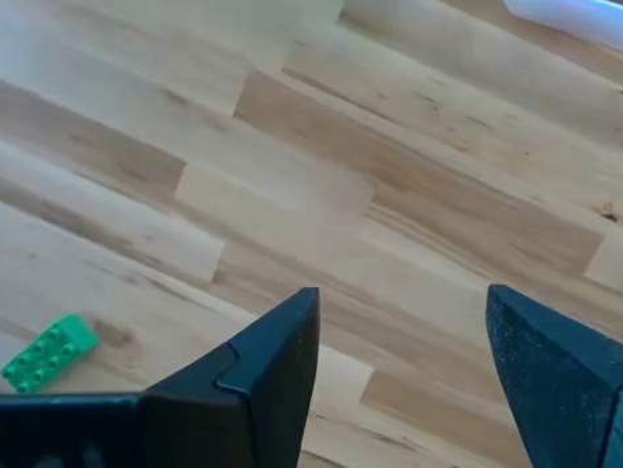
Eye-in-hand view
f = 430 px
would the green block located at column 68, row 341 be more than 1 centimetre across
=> yes
